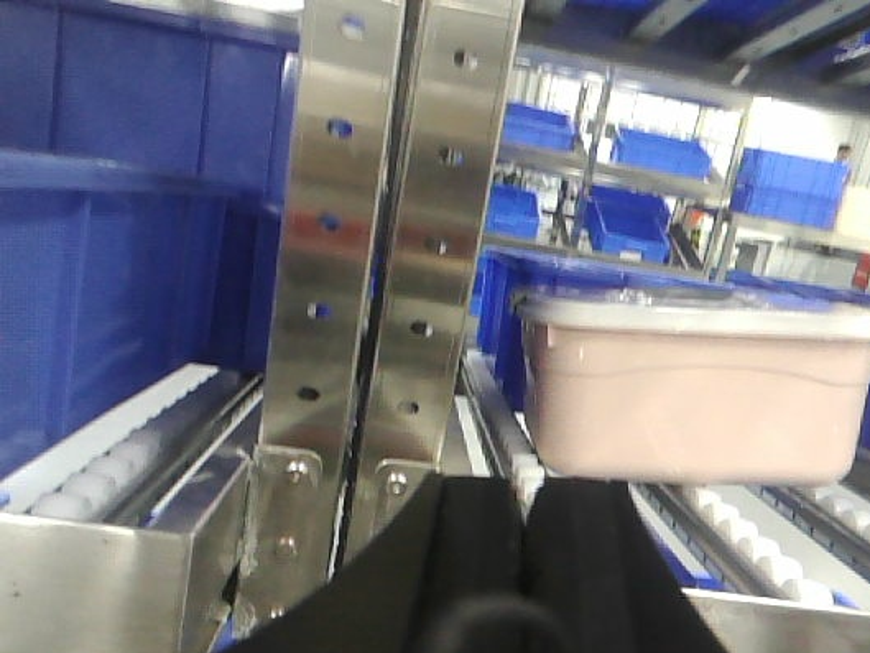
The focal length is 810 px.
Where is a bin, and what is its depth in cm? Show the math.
Location: (701, 385)
Edges: (526, 380), (869, 384)
Apparent size = √((869 − 526)² + (384 − 380)²) = 343 px
Real size ≈ 27.2 cm
Depth = focal length × real size / apparent size = 810 × 27.2 / 343 = 64.2 cm
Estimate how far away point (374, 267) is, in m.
0.441
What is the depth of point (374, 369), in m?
0.462
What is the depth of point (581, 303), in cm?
61.9
